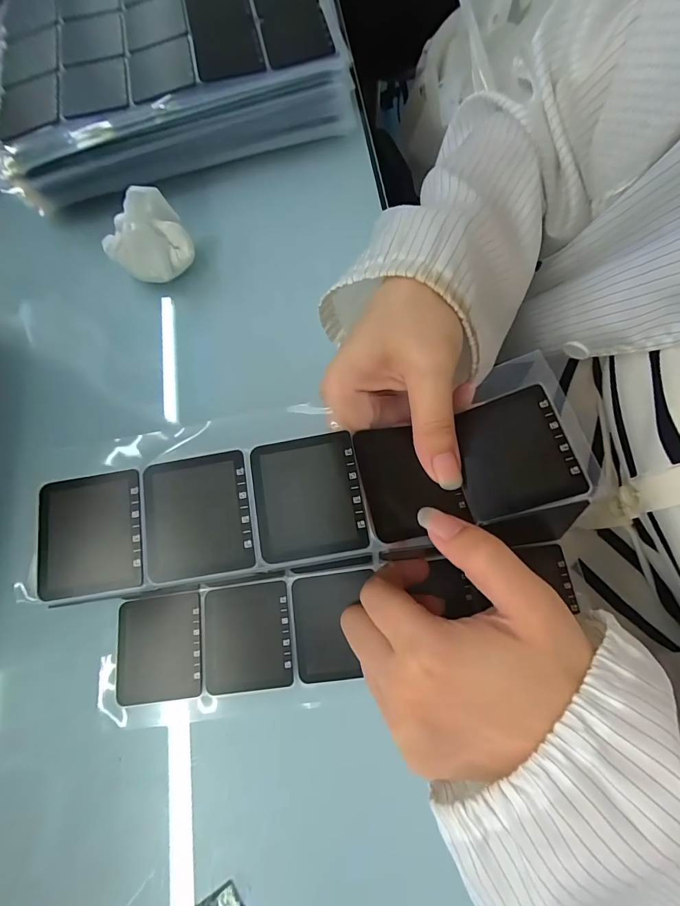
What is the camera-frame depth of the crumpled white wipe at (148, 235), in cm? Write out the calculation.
Edge pixels: (126, 191), (187, 270)
Real size parallel to the image plane ≈ 7.3 cm
Apparent size = √((187 − 126)² + (270 − 191)²) = 100 px
Focal length ≈ 390 px
Distance from the camera = focal length × real size ÷ apparent size = 390 × 7.3 ÷ 100 = 28.5 cm
